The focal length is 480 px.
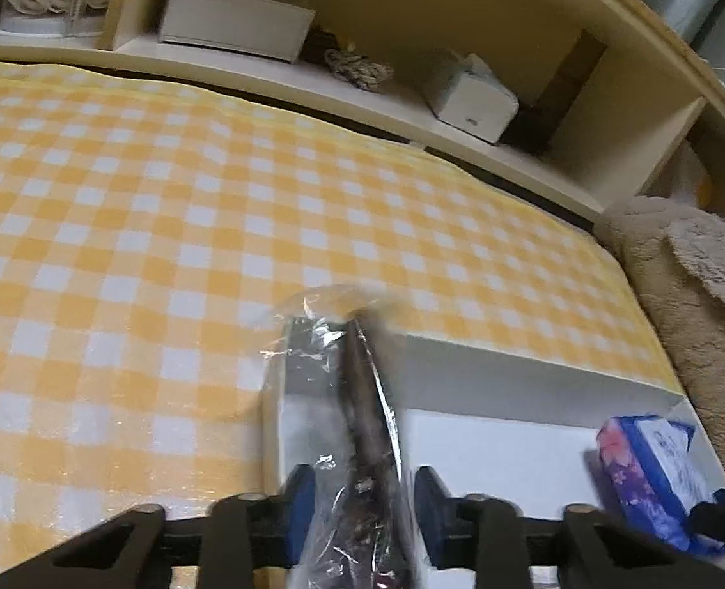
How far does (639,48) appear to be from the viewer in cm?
53.2

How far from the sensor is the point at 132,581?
0.06 m

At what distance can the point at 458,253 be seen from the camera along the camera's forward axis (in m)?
0.39

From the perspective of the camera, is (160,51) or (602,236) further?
(602,236)

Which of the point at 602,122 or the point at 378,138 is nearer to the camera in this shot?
the point at 378,138

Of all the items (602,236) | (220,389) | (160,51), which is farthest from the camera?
(602,236)

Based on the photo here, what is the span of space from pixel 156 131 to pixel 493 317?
0.988 ft

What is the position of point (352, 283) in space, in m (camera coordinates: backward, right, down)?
(-0.308, -0.006, -0.007)

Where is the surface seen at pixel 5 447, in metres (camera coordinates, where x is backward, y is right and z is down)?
(-0.148, -0.148, 0.057)

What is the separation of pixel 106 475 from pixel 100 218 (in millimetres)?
161

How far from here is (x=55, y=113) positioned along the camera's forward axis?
0.31 meters

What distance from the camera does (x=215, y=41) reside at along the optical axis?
481 millimetres

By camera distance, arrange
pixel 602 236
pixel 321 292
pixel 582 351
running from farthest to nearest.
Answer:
pixel 602 236 → pixel 582 351 → pixel 321 292

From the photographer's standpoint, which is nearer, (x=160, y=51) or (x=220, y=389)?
(x=220, y=389)

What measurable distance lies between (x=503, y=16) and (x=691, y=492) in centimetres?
70.4

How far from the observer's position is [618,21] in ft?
1.51

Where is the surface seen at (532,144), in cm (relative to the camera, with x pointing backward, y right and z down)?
(-72.7, 27.7, -25.6)

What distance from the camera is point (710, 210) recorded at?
72.5cm

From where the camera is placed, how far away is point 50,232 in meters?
0.23

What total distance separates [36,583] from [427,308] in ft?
0.95

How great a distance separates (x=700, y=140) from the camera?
0.79m

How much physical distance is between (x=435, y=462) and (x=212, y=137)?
0.30 m

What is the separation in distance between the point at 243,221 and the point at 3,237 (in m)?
0.15
